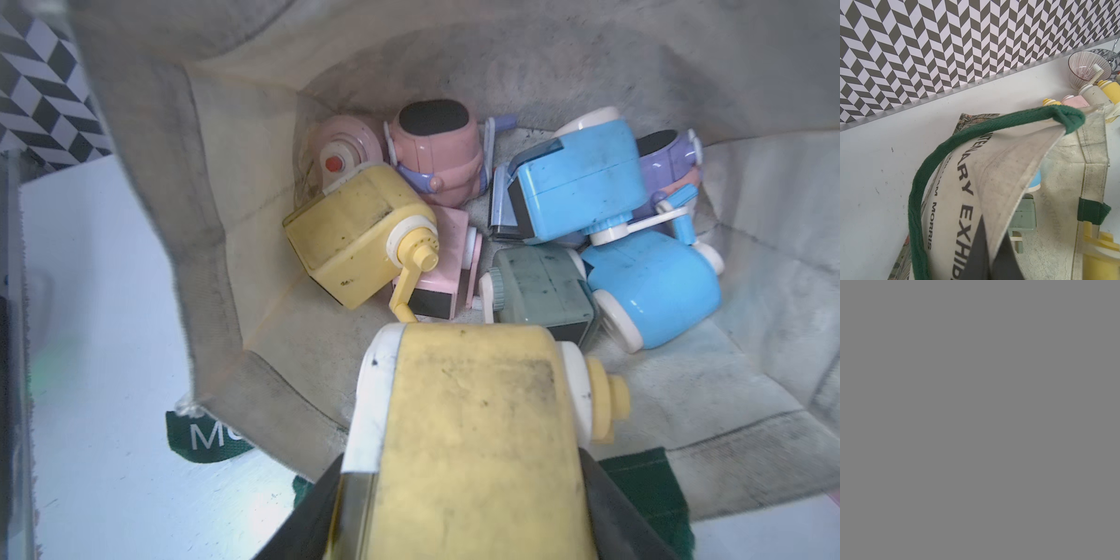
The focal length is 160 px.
- depth of pixel <1073, 69>
- approximately 52.7 cm
- Let me know the depth of pixel <880, 109>.
- approximately 45.9 cm
- Determine whether pixel <892, 131> is positioned at a distance of less than 60 cm from the camera. (yes/no)
- yes
- Tell me which of pixel <894, 73> and pixel <1022, 72> is more distant from the lens.
- pixel <1022, 72>
- Tell me which of pixel <1101, 174> and pixel <986, 257> sits nearer to the lens.
- pixel <986, 257>
